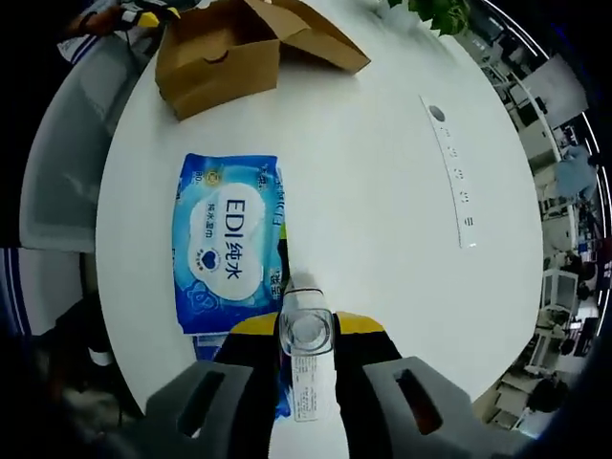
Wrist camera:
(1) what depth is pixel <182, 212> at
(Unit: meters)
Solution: 0.176 meters.
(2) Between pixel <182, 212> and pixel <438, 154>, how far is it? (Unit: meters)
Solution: Best guess: 0.373 meters.
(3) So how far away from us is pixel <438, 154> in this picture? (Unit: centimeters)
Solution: I'd estimate 26.9 centimeters.
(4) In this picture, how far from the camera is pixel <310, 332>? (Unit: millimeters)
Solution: Looks like 89 millimeters.
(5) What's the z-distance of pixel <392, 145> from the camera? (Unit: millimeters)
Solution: Its depth is about 256 millimeters.
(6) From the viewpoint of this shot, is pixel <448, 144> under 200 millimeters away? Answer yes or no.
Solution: no
